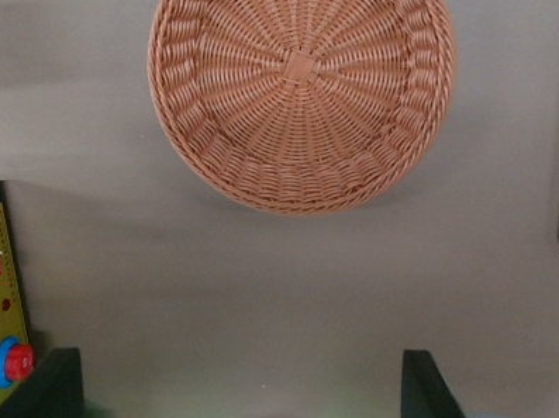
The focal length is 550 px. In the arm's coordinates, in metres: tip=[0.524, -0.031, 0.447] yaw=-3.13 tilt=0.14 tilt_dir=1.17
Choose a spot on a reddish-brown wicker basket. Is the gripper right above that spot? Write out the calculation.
Reddish-brown wicker basket: at (303, 52)
Spot straight below the gripper: (295, 113)
Gap right in the image ≈ 0.008 m
Gap up in the image ≈ 0.063 m
Image right, in the arm's axes = (cos(yaw), sin(yaw)) = (cos(-3.13), sin(-3.13)) = (-1.000, -0.012)
Image up, in the arm's axes = (-sin(yaw), cos(yaw)) = (0.012, -1.000)
Move = gap right × image right + gap up × image up = 0.008 × (-1.000, -0.012) + 0.063 × (0.012, -1.000) = (-0.007, -0.063) m
Target = tip + move = (0.524, -0.031) + (-0.007, -0.063) = (0.517, -0.094) m
Length of the move = √((-0.007)² + (-0.063)²) = 0.063 m
Lined up (within 0.02 m)? 0.063 ≥ 0.02, so no
